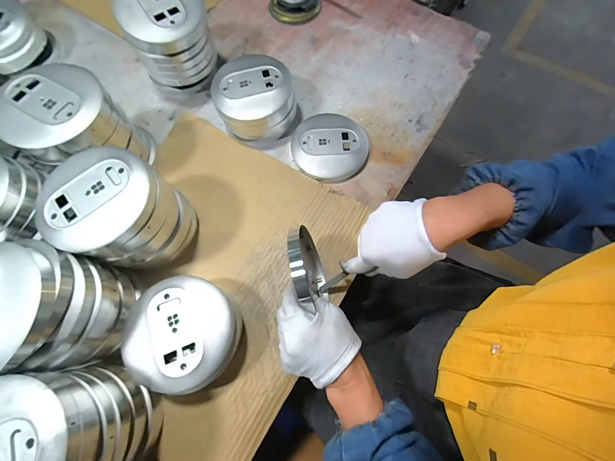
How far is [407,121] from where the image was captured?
1.722 feet

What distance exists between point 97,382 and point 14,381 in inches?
2.81

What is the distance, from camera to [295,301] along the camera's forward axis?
0.989 feet

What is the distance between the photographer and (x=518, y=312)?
0.837 feet

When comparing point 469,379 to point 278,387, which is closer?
point 469,379

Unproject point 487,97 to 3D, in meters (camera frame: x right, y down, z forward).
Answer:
(0.939, -0.693, 1.451)

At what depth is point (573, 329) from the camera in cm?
20.9

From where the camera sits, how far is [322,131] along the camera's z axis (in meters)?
0.497

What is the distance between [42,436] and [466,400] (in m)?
0.382

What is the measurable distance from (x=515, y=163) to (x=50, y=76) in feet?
1.927

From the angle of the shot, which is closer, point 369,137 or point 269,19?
point 369,137

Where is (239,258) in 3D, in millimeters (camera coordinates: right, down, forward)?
(-107, 45, 441)

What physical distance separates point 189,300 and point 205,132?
0.315 metres

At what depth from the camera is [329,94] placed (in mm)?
548

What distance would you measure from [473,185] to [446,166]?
3.501ft

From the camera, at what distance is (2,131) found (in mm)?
343

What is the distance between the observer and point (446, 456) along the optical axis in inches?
12.76

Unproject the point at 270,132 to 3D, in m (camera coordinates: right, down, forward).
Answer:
(-0.066, -0.174, 0.495)

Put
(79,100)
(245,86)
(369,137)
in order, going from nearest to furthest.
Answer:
1. (79,100)
2. (245,86)
3. (369,137)

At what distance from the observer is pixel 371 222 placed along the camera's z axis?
1.024 feet

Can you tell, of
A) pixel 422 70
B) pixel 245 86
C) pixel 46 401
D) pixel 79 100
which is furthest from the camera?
pixel 422 70

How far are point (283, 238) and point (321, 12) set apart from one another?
544mm

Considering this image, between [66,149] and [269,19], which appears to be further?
[269,19]
